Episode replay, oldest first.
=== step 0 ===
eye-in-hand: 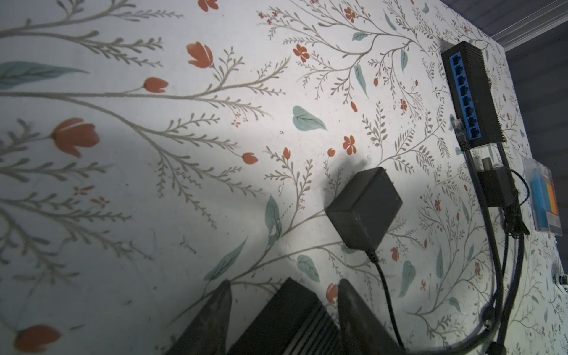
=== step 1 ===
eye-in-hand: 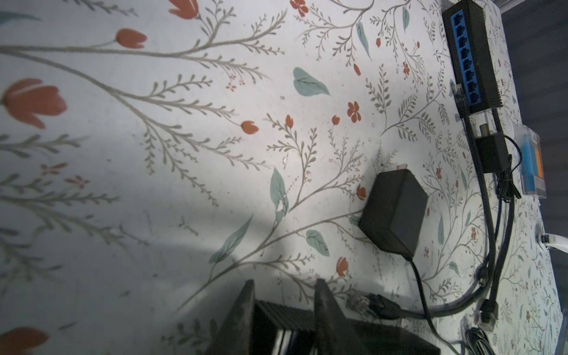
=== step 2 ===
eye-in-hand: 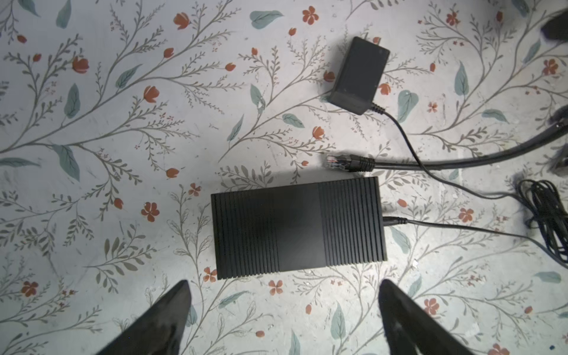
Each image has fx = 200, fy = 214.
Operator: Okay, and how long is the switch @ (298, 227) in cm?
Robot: 14.2
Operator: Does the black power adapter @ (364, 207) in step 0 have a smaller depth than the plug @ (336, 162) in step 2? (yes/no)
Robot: Yes
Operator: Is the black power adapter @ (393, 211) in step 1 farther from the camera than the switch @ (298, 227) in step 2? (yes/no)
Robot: No
